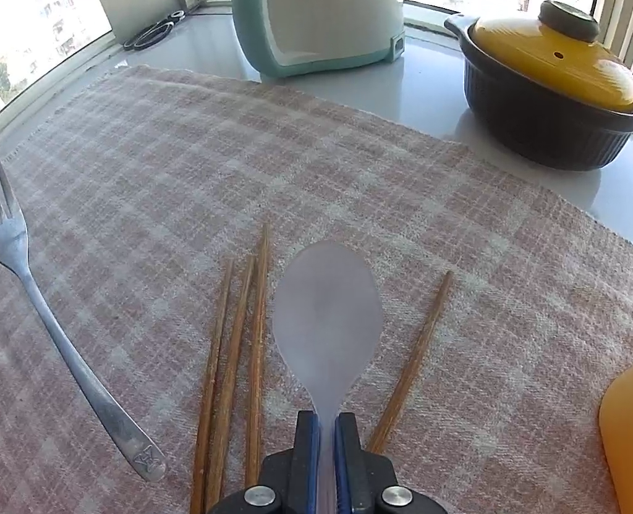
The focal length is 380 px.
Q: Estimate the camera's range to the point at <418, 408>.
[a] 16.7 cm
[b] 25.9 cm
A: [a]
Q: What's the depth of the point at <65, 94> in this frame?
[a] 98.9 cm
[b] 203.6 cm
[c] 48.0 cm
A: [c]
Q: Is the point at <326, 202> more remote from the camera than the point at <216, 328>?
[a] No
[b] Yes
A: [b]
